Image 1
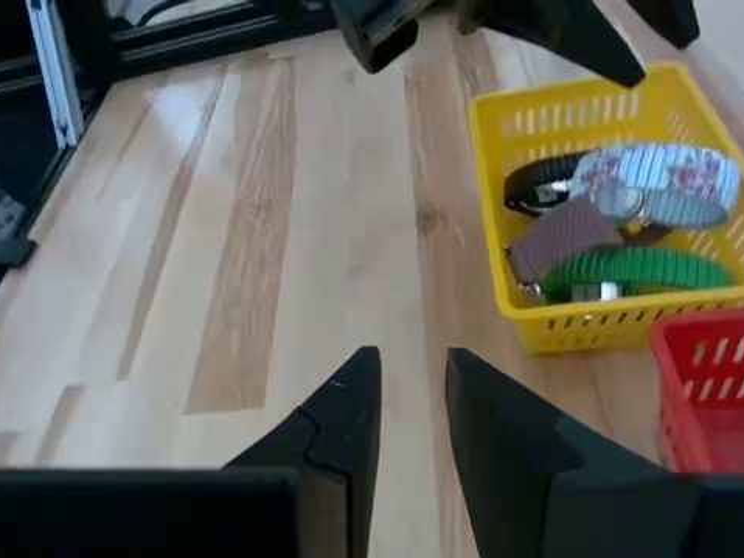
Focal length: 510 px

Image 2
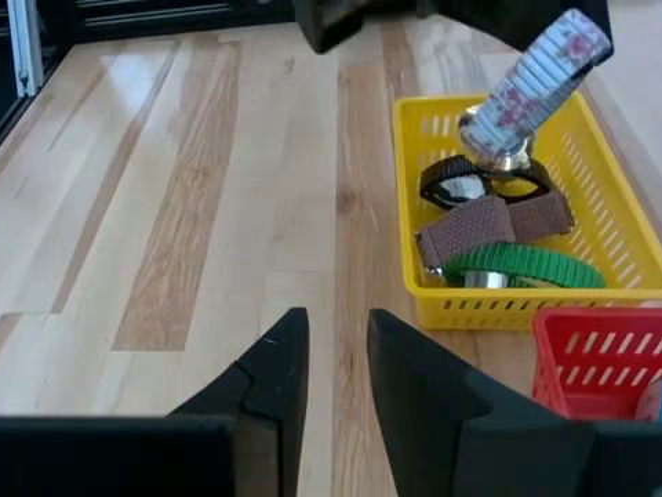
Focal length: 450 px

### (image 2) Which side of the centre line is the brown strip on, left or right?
right

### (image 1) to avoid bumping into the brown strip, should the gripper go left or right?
right

